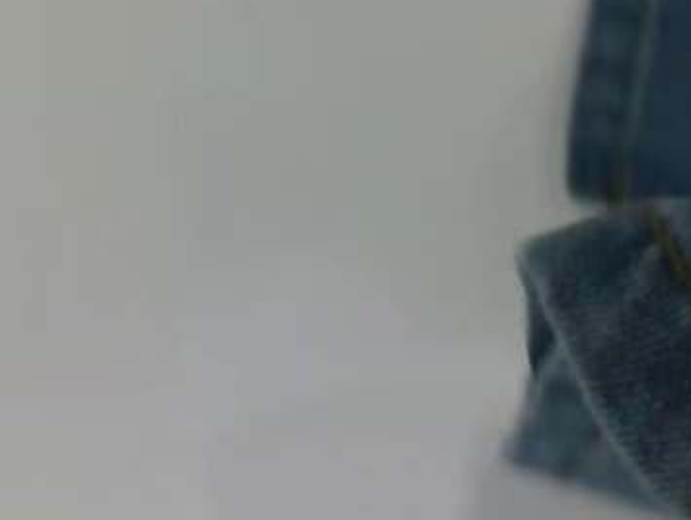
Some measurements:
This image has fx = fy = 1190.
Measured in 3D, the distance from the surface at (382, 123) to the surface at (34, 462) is 13.9 centimetres.
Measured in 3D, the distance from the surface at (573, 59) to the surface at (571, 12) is 1.3 centimetres.
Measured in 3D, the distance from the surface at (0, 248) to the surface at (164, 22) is 8.3 centimetres.
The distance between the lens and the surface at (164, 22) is 34.8 centimetres.
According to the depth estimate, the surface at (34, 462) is 34.8 centimetres from the camera.
